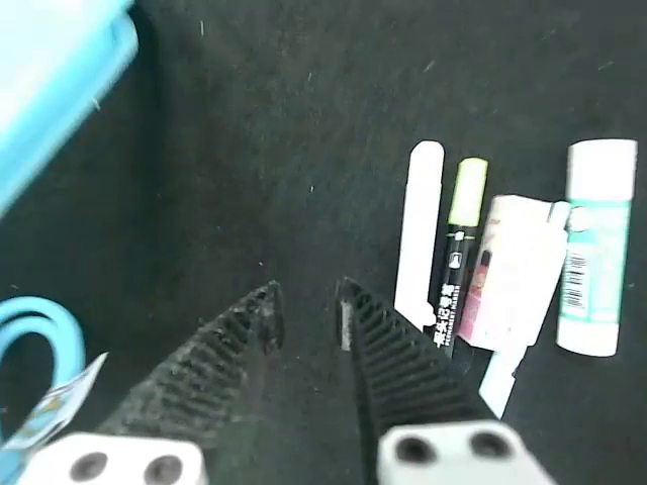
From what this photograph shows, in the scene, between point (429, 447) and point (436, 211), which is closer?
point (429, 447)

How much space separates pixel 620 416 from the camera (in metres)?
0.20

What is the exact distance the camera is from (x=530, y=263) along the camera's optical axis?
18.6cm

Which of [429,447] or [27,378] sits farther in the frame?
[27,378]

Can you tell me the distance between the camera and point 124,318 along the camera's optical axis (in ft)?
0.61

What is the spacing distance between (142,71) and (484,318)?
0.17 m

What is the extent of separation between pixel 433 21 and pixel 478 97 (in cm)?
3.4

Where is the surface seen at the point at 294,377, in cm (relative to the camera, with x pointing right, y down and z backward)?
(-1.0, 5.8, -19.2)

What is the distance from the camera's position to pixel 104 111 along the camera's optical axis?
0.17 metres

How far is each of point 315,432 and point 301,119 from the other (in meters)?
0.13

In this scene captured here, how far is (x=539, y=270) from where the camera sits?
18.7 centimetres

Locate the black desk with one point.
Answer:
(304,121)

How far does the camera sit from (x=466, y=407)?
8.8 cm

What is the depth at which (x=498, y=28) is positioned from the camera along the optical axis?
179mm

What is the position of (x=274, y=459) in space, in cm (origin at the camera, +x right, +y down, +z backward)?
(-1.8, 9.4, -19.6)

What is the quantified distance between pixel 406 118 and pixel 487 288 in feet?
0.25

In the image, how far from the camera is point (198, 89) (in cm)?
17.6
